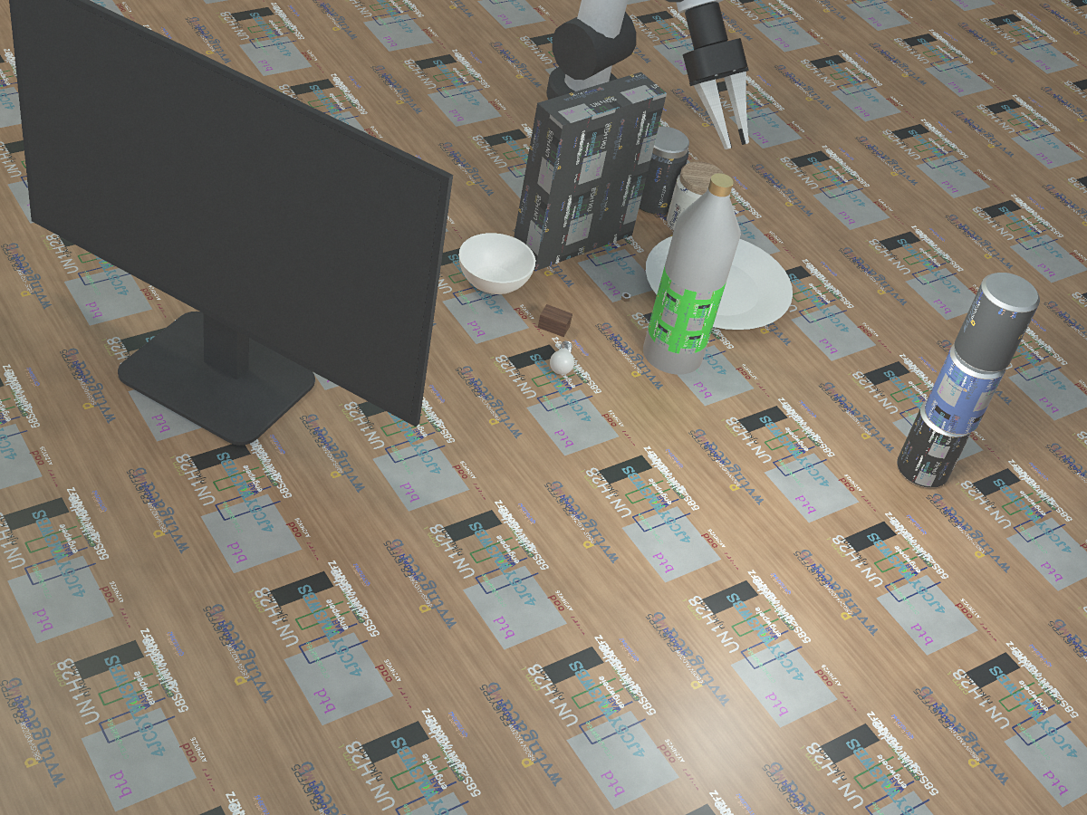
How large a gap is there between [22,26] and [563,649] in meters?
0.986

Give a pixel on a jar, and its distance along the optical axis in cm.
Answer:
(664, 169), 240.2 cm

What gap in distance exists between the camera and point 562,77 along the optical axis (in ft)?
8.684

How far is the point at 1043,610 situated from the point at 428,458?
81.8cm

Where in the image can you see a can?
(929,453)

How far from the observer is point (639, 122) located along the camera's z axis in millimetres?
2242

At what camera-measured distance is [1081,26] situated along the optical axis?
3.136 metres

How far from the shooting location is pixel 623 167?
7.512 ft

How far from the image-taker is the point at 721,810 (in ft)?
5.608

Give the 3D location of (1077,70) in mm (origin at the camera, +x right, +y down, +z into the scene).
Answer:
(1038, -656, 3007)

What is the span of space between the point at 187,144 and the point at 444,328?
0.512 m

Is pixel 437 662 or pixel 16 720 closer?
pixel 16 720

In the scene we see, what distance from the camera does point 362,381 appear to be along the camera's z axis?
75.01 inches

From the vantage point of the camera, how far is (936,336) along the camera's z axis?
2357 mm

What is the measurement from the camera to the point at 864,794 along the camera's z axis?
1752 millimetres

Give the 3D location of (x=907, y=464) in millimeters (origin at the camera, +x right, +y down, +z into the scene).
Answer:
(496, 77, 2109)

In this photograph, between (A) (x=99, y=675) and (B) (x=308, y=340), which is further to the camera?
(B) (x=308, y=340)

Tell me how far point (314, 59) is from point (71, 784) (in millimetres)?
1425
